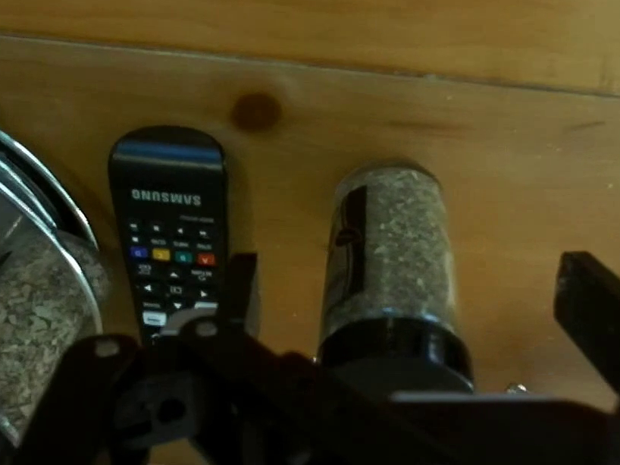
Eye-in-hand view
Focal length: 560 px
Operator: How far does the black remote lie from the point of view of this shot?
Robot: 0.209 meters.
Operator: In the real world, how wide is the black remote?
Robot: That'd be about 0.044 meters.
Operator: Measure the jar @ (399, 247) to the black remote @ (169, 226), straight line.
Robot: I get 0.090 meters.
